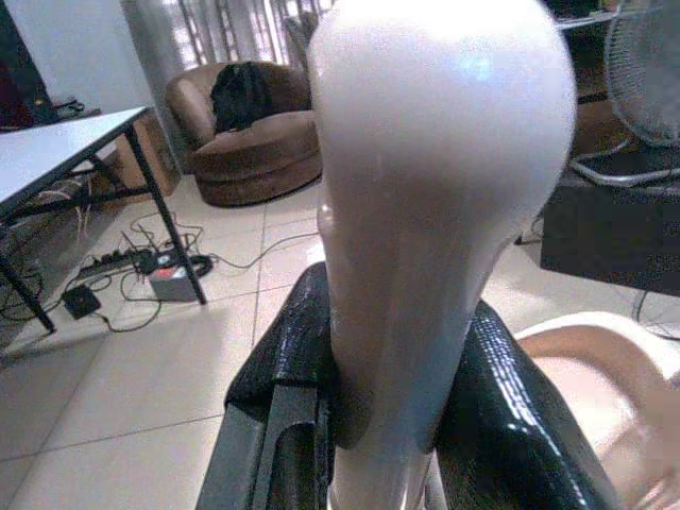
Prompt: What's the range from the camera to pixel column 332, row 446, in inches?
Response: 2.4 in

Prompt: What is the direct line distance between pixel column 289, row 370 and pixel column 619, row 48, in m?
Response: 1.167 m

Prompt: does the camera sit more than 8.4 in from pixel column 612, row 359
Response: Yep

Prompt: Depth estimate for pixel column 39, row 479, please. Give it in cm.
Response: 95.6 cm

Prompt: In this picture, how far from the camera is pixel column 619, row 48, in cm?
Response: 93.9 cm

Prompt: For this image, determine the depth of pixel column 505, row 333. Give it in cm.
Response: 6.8 cm

